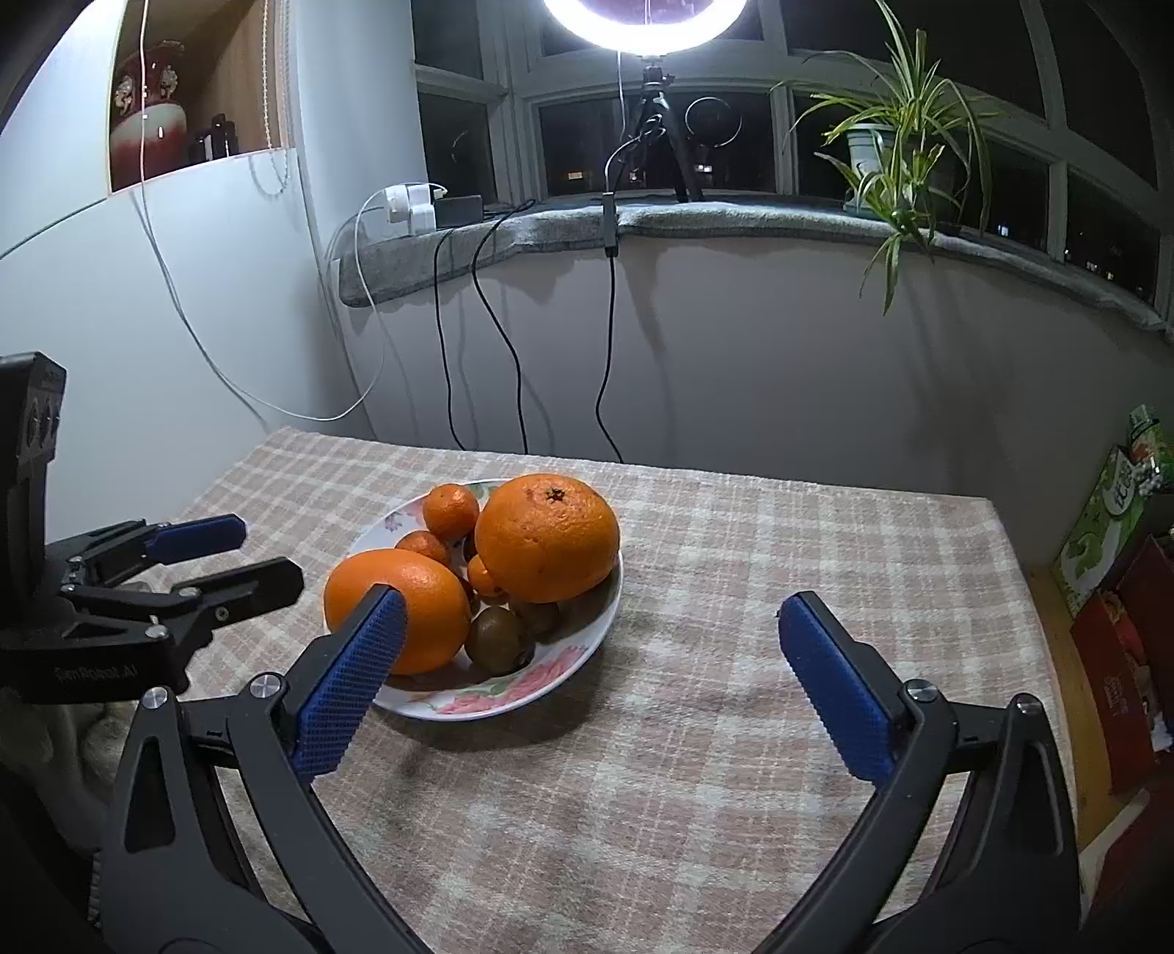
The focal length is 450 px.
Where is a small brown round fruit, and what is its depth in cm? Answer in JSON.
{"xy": [499, 643], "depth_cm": 20.6}
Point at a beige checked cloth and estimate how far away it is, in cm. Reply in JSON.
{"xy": [670, 800], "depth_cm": 15.3}
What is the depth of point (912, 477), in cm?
46.0
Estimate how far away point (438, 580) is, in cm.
19.8
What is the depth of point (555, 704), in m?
0.202
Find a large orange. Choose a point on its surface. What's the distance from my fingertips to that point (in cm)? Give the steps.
Where the fingertips would meet: pixel (593, 588), depth ~ 12.9 cm
Large orange: pixel (548, 534), depth ~ 19.8 cm
Ahead = object depth - fingertip depth = 19.8 - 12.9 = 6.9 cm
Right of the fingertips ~ -1.9 cm
Down from the fingertips ~ -0.5 cm
Distance = sqrt(ahead**2 + right**2 + down**2) = sqrt(6.9**2 + (-1.9)**2 + (-0.5)**2) = 7.2 cm
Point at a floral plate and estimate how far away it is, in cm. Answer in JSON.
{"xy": [454, 693], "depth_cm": 18.9}
